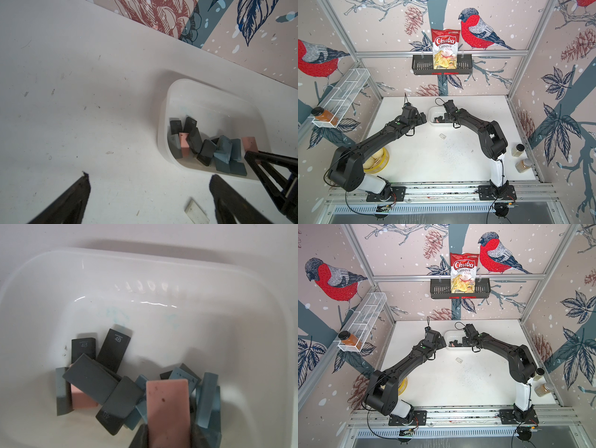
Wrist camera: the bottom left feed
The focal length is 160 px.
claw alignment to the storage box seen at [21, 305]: Left: 141 mm, up: 50 mm.
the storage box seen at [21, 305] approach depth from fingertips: 86 mm.
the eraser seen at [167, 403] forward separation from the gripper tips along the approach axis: 5 mm.
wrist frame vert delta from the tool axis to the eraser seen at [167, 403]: Up: 17 mm.
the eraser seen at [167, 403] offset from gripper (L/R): Left: 1 mm.
